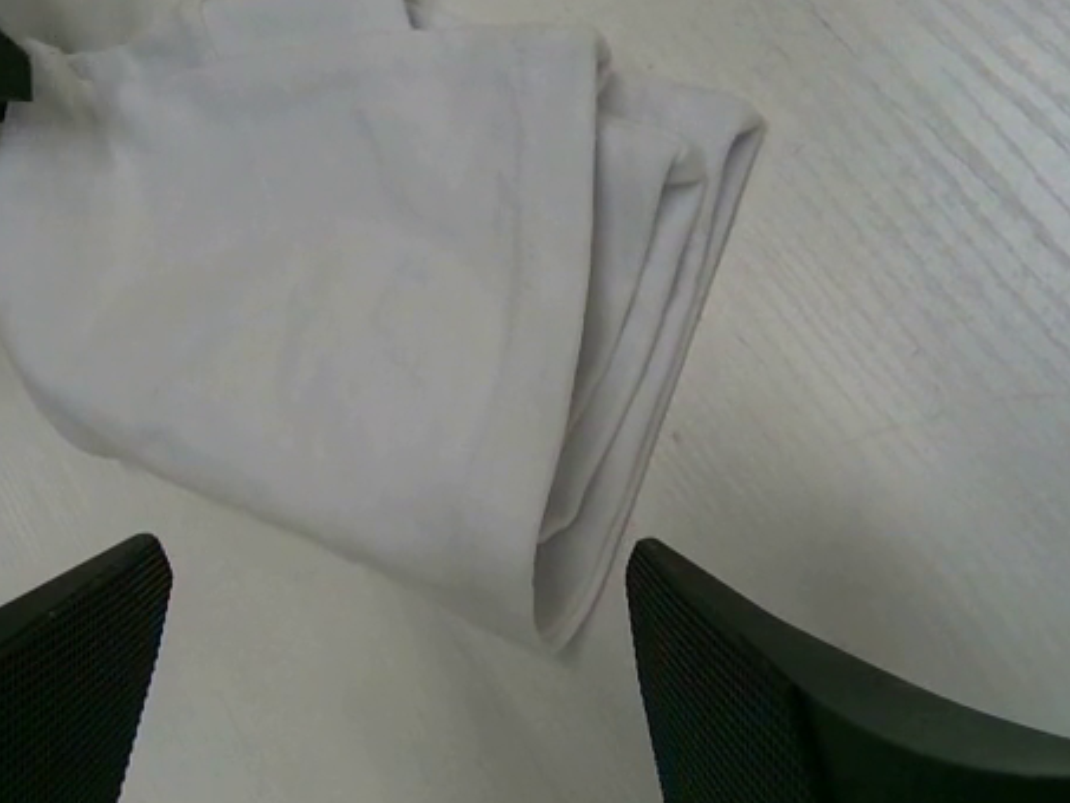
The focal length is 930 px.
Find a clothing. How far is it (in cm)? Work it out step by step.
Pixel: (341, 277)
Edge pixels: (231, 504), (447, 24)
Size in the image = √((447 - 231)² + (504 - 24)²) = 526 px
Actual size ≈ 15.1 cm
Depth = focal length · actual size / size in the image = 930 · 15.1 / 526 = 26.7 cm
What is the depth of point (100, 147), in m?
0.311
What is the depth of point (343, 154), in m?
0.259
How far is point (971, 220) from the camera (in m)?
0.198
